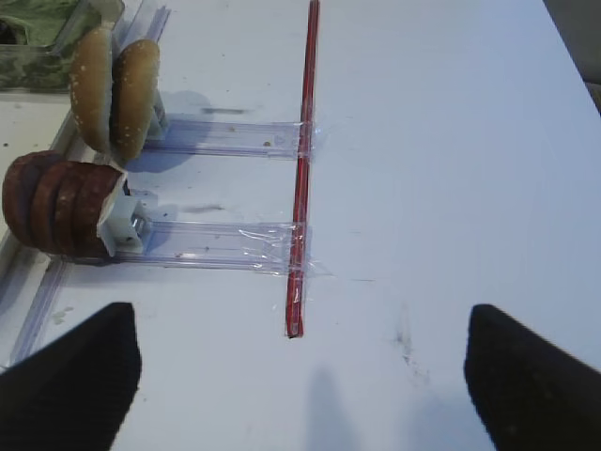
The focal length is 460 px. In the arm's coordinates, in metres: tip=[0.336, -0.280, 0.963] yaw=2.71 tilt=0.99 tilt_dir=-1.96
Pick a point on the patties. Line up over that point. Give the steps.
Patties: at (57, 203)
Spot straight below the gripper: (322, 445)
Gap right in the image: about -0.156 m
Gap up in the image: about 0.126 m
Image right, in the arm's axes = (cos(yaw), sin(yaw)) = (cos(2.71), sin(2.71)) = (-0.908, 0.418)
Image up, in the arm's axes = (-sin(yaw), cos(yaw)) = (-0.418, -0.908)
Move = gap right * image right + gap up * image up = -0.156 * (-0.908, 0.418) + 0.126 * (-0.418, -0.908) = (0.089, -0.180) m
Target = tip + move = (0.336, -0.280) + (0.089, -0.180) = (0.425, -0.460) m
Distance to move = sqrt(0.089^2 + (-0.180)^2) = 0.201 m
Already lined up (within 0.02 m)? 0.201 >= 0.02, so no
